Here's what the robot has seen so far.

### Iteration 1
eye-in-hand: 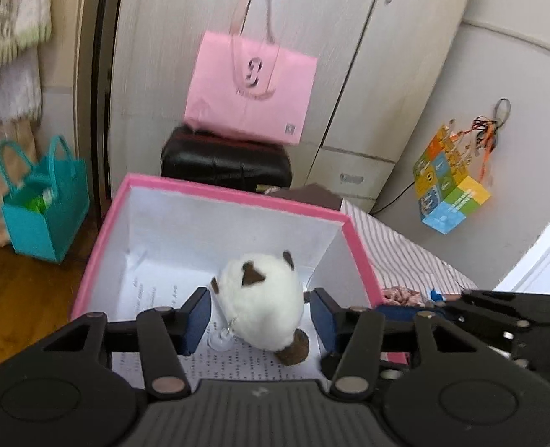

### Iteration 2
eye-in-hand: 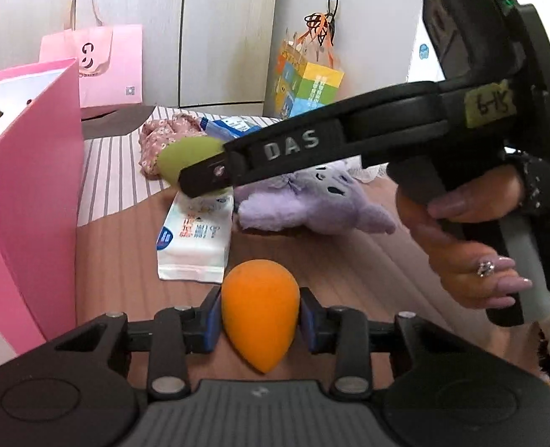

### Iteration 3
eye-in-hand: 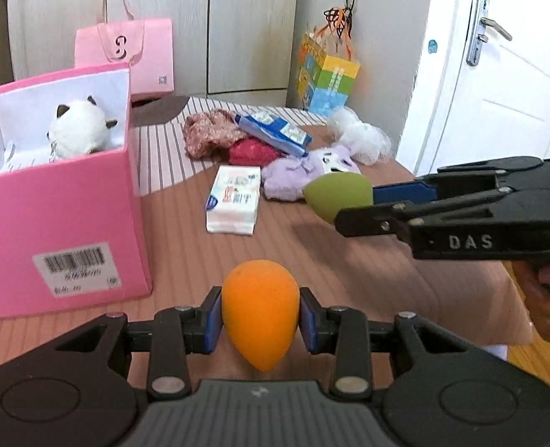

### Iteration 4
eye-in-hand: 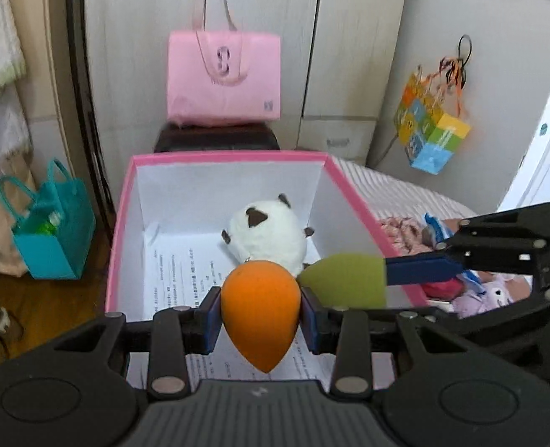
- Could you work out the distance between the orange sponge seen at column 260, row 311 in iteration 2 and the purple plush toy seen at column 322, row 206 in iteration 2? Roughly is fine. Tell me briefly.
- My estimate is 0.11m.
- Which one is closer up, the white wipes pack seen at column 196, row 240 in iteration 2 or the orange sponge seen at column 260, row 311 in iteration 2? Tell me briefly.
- The closer one is the orange sponge.
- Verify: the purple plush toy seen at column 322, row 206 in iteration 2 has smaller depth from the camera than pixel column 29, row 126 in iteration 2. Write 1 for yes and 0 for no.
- 0
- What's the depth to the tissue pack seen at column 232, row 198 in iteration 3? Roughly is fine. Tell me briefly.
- It's 0.27m away.
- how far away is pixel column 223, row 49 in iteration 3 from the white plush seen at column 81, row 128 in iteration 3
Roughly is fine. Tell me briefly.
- Straight line: 0.89m.
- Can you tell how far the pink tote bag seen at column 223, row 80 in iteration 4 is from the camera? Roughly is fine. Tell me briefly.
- Looks like 0.78m.
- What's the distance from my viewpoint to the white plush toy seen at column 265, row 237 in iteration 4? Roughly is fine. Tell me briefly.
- The depth is 0.29m.
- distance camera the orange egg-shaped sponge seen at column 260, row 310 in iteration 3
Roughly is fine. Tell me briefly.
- Looks like 0.12m.
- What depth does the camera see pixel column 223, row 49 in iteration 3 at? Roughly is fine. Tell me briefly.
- The camera is 1.00m from pixel column 223, row 49 in iteration 3.
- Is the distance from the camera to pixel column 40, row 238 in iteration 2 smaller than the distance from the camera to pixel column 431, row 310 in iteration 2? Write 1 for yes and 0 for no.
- 1
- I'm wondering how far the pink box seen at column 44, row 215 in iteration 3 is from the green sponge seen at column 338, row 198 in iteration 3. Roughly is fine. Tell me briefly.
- approx 0.18m
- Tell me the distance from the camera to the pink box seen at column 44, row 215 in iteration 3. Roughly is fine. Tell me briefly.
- It's roughly 0.13m from the lens.
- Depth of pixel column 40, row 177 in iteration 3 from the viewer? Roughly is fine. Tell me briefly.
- Its depth is about 0.12m.
